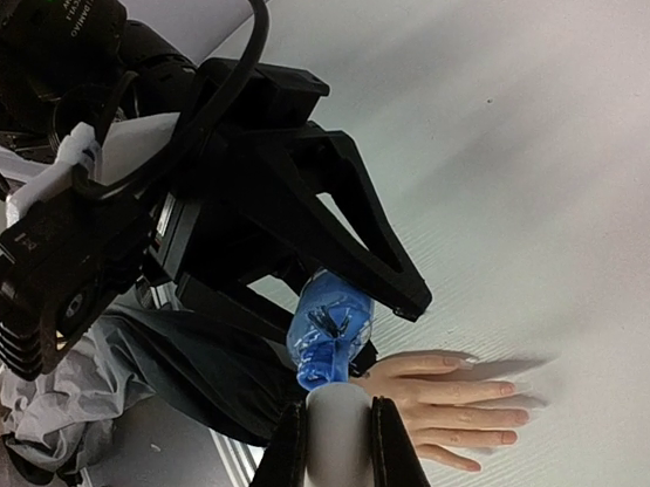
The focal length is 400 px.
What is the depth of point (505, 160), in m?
0.33
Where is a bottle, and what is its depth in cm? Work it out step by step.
Position in the image: (330, 327)
Edge pixels: (294, 318), (359, 351)
Span in the image = √((359 - 294)² + (351 - 318)²) = 73 px
Real span ≈ 2.4 cm
Distance = focal length · real span / span in the image = 400 · 2.4 / 73 = 13.2 cm
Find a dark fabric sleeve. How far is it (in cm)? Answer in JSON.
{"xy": [219, 374], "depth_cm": 36.1}
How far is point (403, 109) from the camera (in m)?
0.39
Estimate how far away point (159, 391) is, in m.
0.41
